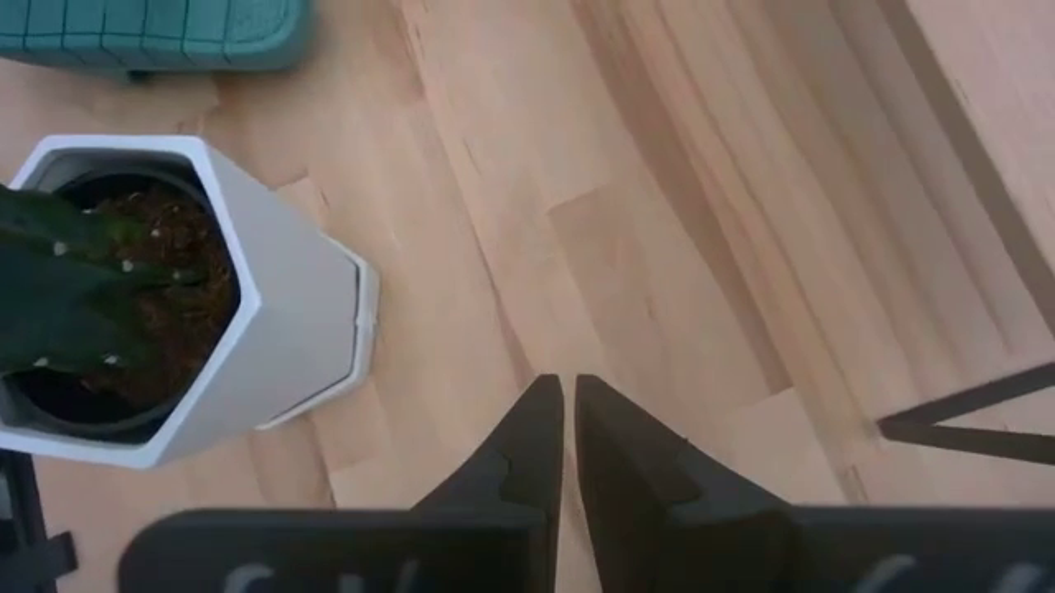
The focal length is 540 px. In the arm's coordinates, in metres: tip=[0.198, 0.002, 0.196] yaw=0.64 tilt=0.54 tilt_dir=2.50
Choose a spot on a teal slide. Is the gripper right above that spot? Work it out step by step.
Teal slide: at (126, 35)
Spot straight below the gripper: (602, 388)
Error right in the picture ≈ -0.290 m
Error up in the picture ≈ 0.218 m
Picture right, in the arm's axes = (cos(yaw), sin(yaw)) = (cos(0.64), sin(0.64)) = (0.802, 0.597)
Picture up, in the arm's axes = (-sin(yaw), cos(yaw)) = (-0.597, 0.802)
Move = error right × picture right + error up × picture up = -0.290 × (0.802, 0.597) + 0.218 × (-0.597, 0.802) = (-0.363, 0.002) m
Goal = tip + move = (0.198, 0.002) + (-0.363, 0.002) = (-0.165, 0.004) m
Distance to move = √((-0.363)² + 0.002²) = 0.363 m
Lined up (within 0.02 m)? 0.363 ≥ 0.02, so no
